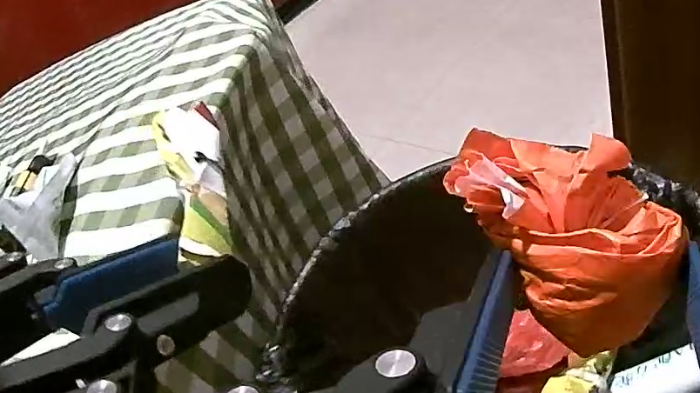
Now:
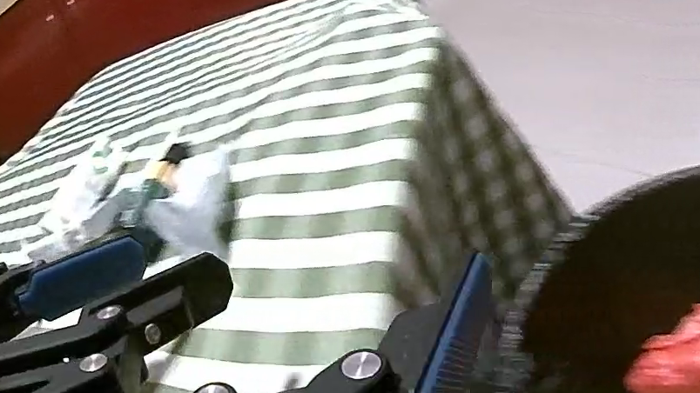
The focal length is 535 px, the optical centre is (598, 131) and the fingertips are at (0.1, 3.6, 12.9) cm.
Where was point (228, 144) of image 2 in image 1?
[78, 154]
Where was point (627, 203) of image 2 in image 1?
[400, 189]
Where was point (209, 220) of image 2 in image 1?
[44, 217]
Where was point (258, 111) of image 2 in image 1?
[104, 122]
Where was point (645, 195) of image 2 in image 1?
[419, 181]
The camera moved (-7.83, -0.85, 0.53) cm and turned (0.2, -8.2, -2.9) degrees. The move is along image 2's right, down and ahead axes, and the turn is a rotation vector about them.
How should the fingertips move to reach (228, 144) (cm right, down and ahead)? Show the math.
Match in image 1: (78, 154)
Lens distortion: too large to triangulate
Depth by eye ≈ 25.0 cm
Right of the camera ≈ -21.0 cm
Down from the camera ≈ 0.8 cm
Offset = (right, down, depth) − fingertips = (-21.0, 0.8, 25.0) − (0.1, 3.6, 12.9) = (-21.1, -2.8, 12.1) cm
Between the fingers? no
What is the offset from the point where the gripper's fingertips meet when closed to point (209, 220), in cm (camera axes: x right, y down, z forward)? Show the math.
Match in image 1: (44, 217)
Lens distortion: too large to triangulate
Depth by eye ≈ 17.1 cm
Right of the camera ≈ -15.6 cm
Down from the camera ≈ 3.6 cm
Offset = (right, down, depth) − fingertips = (-15.6, 3.6, 17.1) − (0.1, 3.6, 12.9) = (-15.7, 0.0, 4.2) cm
Between the fingers? no
